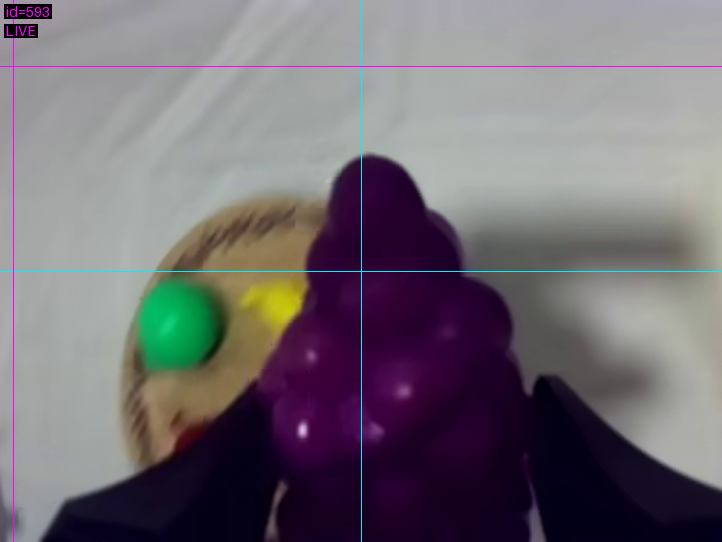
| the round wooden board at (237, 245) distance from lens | 43.0 centimetres |
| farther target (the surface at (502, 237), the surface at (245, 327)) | The surface at (245, 327) |
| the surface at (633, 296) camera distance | 32.4 centimetres |
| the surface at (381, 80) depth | 41.1 centimetres |
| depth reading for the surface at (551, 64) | 36.3 centimetres |
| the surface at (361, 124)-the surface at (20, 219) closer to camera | The surface at (361, 124) |
